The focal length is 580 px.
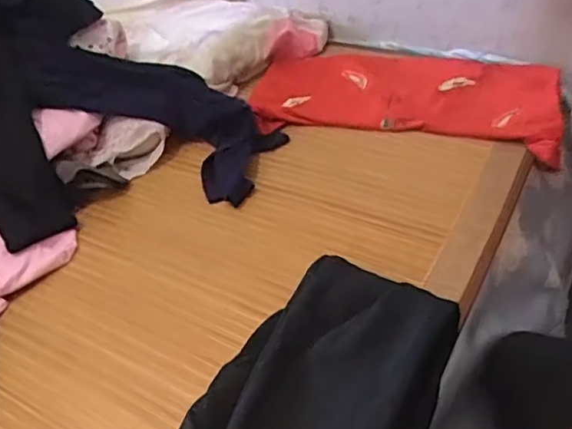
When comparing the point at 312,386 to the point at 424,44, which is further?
the point at 424,44

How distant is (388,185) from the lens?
778 millimetres

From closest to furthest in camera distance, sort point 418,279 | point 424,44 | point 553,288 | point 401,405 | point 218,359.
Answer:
point 401,405 < point 218,359 < point 418,279 < point 553,288 < point 424,44

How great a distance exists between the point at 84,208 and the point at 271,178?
25.6 cm

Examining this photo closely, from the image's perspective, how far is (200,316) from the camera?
2.094 feet

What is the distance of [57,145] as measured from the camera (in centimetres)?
79.6

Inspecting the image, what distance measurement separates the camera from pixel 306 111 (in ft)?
2.925

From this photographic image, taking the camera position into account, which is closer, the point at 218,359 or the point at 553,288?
the point at 218,359

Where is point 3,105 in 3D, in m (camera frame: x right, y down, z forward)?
(-0.388, -0.150, 0.782)

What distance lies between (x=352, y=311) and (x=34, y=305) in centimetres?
37.4

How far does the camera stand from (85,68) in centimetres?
87.3

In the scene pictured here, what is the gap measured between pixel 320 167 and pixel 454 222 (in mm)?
201

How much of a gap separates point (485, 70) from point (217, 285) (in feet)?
1.832

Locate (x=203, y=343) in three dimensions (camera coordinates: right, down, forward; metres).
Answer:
(-0.087, 0.135, 0.612)

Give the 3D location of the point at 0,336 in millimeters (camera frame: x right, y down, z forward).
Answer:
(-317, 135, 645)

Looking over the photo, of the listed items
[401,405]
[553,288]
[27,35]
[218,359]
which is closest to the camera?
[401,405]

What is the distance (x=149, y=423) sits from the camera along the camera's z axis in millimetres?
551

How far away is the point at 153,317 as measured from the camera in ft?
2.103

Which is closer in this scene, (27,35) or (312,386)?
(312,386)

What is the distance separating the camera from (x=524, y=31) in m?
0.944

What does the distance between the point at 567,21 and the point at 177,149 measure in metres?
0.654

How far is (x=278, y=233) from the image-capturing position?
728 millimetres

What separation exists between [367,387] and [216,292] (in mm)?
214
